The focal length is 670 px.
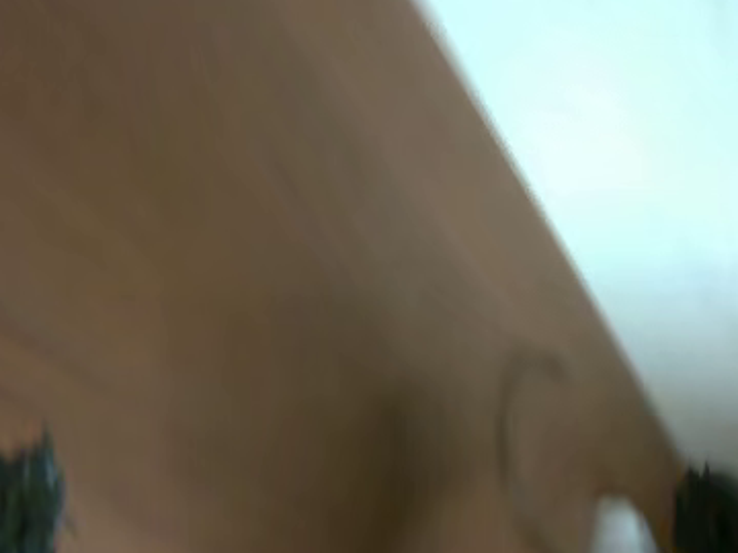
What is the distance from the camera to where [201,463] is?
323mm

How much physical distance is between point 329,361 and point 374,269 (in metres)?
0.077

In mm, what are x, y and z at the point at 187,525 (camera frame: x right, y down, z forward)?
(-84, 116, 313)

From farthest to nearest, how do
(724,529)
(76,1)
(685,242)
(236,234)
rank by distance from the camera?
(685,242), (236,234), (76,1), (724,529)

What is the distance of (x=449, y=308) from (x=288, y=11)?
24.0 cm

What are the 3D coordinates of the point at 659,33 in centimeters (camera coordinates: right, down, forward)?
(21.5, -18.0, 48.3)

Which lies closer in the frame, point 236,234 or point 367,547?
point 236,234

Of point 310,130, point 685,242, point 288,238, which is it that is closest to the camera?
point 288,238

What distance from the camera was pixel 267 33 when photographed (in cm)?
39.9

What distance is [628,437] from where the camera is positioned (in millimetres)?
754

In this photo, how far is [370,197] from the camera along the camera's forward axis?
0.452 meters

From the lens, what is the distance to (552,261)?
663 millimetres

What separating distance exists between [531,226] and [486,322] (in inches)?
5.41

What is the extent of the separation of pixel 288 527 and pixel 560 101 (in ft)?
1.319

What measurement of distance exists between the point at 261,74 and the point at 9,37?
5.60 inches

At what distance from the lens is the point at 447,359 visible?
49.8 cm

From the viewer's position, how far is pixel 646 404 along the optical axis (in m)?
0.818

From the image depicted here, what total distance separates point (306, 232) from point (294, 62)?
0.354 feet

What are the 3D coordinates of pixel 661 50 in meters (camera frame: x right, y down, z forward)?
(0.221, -0.171, 0.492)

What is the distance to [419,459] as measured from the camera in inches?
17.90

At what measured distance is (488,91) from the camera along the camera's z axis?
574mm

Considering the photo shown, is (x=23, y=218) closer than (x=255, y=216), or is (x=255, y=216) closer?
(x=23, y=218)

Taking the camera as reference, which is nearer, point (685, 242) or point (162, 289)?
point (162, 289)
